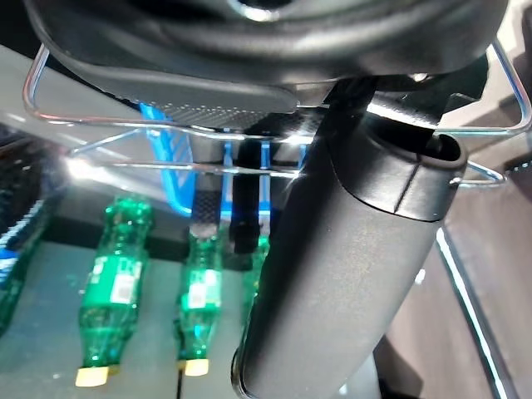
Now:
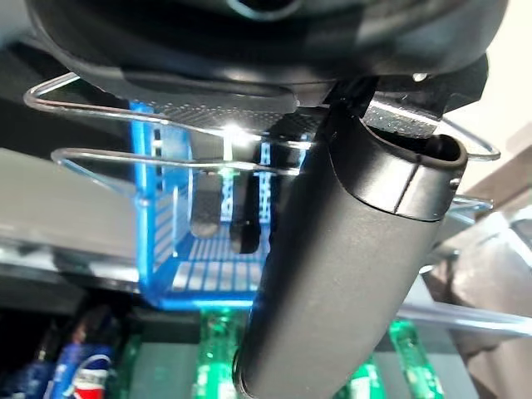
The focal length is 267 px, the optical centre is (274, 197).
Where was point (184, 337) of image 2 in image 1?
[91, 247]
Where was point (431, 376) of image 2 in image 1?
hidden
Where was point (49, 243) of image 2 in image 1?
out of view
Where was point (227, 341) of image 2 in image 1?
[131, 247]
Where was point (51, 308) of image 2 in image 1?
out of view
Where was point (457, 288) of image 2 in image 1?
hidden
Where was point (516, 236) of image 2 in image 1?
hidden
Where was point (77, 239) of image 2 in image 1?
out of view
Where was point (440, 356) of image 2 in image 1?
hidden
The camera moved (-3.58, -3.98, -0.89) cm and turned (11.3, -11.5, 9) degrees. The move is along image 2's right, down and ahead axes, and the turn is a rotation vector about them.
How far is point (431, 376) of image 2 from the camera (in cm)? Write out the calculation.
Match in image 1: hidden, so can't triangulate
Estimated depth ~ 51.1 cm
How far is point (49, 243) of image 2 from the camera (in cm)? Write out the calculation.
Match in image 1: out of view, so can't triangulate
Estimated depth ~ 32.7 cm
